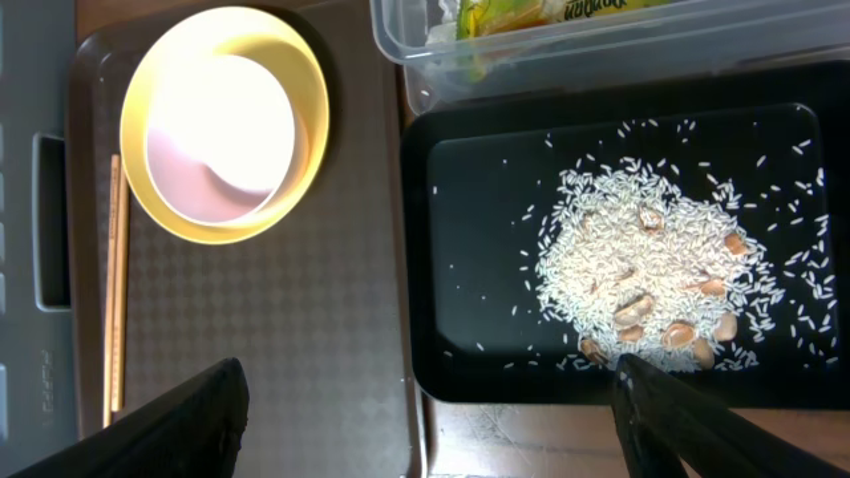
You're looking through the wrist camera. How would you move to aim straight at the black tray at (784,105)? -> 9 inches to the right / 1 inch up
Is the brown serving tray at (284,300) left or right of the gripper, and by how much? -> 4 inches to the left
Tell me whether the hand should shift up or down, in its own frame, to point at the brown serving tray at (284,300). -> down
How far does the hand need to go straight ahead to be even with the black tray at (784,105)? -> ~8 inches
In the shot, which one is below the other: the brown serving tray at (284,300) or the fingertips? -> the fingertips
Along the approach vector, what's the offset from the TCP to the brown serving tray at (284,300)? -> ~8 inches
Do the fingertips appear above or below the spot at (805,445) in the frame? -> above
